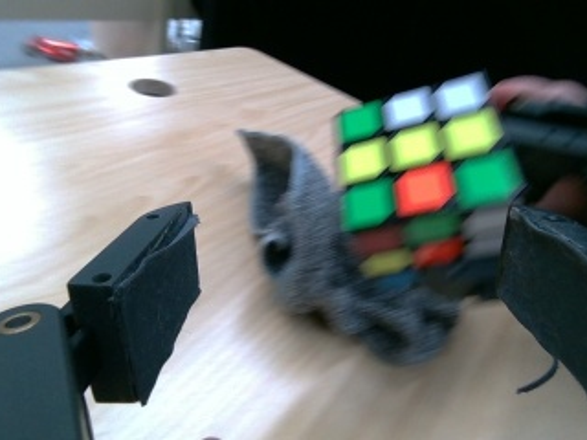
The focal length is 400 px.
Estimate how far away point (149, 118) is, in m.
0.40
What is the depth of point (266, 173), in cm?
33.7
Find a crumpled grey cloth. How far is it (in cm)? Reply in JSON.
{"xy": [323, 252], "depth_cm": 22.0}
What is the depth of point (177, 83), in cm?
47.9
